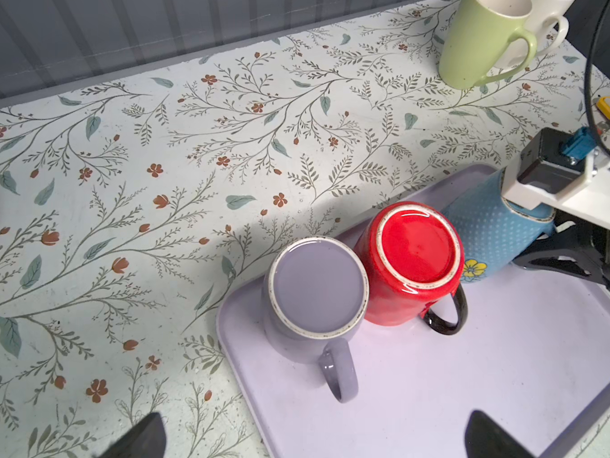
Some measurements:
### Placing a thin print of this photo face up on a lightbox and looking down, which side would the blue mug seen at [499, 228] appear on: left or right?
[A] right [B] left
A

### Scanning the gripper right-to-left across the camera view, does it line up with the blue mug after or before crossing where it is now?
[A] after [B] before
B

